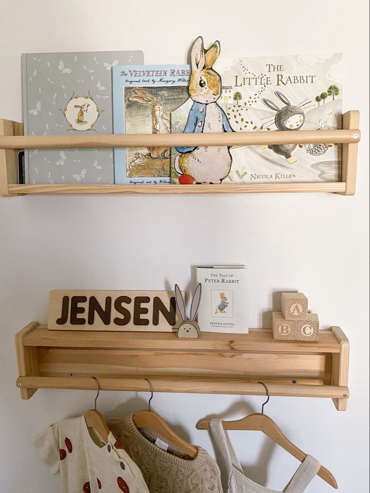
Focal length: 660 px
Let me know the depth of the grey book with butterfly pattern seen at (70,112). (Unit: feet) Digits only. 4.2
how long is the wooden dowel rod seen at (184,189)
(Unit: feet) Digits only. 2.0
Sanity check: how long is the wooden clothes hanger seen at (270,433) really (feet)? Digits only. 1.0
